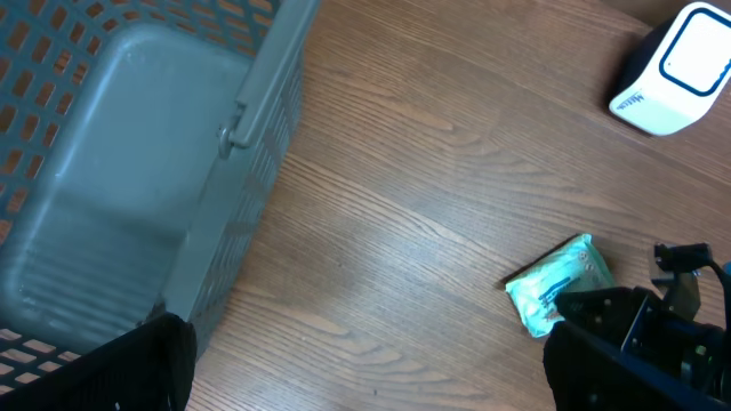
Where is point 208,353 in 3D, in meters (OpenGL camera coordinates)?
(-0.183, -0.169, -0.424)

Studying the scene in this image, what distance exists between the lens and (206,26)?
0.41 metres

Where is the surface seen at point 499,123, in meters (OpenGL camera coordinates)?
(0.170, 0.107, -0.476)

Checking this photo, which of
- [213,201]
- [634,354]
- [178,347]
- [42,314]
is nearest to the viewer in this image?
[178,347]

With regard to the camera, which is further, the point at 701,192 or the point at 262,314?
the point at 701,192

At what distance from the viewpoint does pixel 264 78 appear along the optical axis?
198 millimetres

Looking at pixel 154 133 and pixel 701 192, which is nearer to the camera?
pixel 154 133

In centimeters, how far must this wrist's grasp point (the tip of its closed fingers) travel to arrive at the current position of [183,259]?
15.1

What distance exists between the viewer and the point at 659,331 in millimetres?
333

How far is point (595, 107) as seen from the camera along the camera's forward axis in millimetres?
487

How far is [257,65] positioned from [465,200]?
327mm

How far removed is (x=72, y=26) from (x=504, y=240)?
0.53 meters

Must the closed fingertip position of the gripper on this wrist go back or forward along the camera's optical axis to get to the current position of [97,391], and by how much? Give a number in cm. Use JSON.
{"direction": "back", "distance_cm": 2.9}

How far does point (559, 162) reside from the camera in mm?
476

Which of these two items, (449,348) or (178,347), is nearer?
(178,347)

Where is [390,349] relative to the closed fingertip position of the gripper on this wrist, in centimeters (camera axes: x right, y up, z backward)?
(2.8, -13.6, -34.4)

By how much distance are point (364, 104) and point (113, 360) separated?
1.405 ft

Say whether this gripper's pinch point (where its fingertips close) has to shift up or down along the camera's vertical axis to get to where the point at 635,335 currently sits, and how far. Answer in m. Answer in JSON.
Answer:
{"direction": "down", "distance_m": 0.084}

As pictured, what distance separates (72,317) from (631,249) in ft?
2.20

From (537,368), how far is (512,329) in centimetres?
5.6

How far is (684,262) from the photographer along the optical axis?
1.165ft

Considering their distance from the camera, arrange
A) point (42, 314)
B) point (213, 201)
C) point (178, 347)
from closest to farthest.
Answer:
point (178, 347) → point (213, 201) → point (42, 314)

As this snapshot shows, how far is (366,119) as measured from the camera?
18.26 inches

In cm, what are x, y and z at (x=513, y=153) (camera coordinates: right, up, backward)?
(18.6, 6.8, -47.3)

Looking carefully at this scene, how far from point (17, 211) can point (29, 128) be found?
9.1 cm

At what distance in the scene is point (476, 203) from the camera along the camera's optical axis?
1.520ft

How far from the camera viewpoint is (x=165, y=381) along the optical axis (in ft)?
0.28
